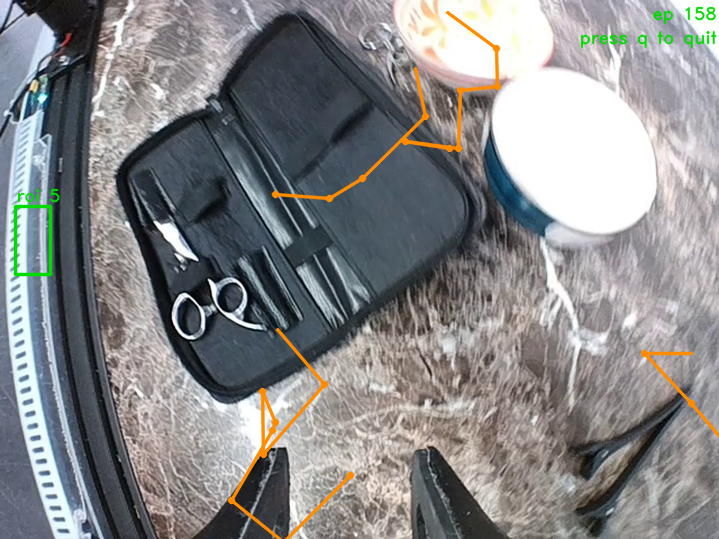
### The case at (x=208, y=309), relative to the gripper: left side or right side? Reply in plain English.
Hmm, left.

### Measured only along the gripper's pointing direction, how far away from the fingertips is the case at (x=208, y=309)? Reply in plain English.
About 14.2 cm, forward only.

